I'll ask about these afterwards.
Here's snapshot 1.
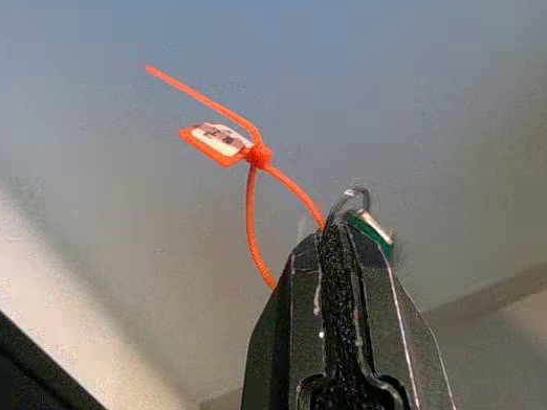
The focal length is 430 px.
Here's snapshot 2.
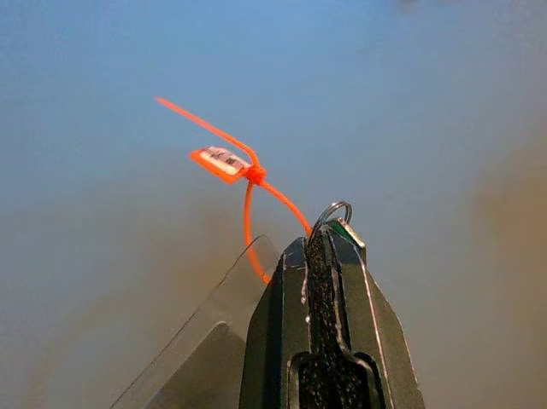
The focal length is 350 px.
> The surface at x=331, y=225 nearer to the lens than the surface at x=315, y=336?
nope
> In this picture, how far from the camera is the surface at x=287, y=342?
2.7 in
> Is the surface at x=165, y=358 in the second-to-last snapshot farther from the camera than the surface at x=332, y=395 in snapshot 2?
yep
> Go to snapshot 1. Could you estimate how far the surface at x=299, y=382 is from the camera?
2.6 in
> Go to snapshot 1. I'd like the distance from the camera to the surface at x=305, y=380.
2.6 in
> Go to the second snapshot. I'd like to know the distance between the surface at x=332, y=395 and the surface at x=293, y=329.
0.5 in
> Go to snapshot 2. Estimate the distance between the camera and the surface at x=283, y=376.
2.5 in
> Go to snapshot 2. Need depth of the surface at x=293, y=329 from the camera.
2.8 in
